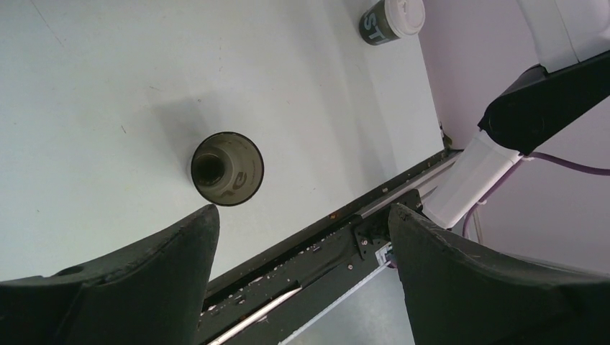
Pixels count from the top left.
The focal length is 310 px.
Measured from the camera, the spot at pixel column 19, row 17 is 13.2 inches away.
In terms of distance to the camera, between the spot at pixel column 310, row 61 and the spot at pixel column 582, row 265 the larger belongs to the spot at pixel column 582, row 265.
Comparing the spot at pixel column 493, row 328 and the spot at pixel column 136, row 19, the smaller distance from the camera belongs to the spot at pixel column 493, row 328.
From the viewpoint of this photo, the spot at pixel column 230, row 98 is 18.2 inches away.
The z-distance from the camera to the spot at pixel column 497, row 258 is 3.3 inches.
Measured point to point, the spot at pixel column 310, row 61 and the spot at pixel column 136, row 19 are 10.6 inches apart.
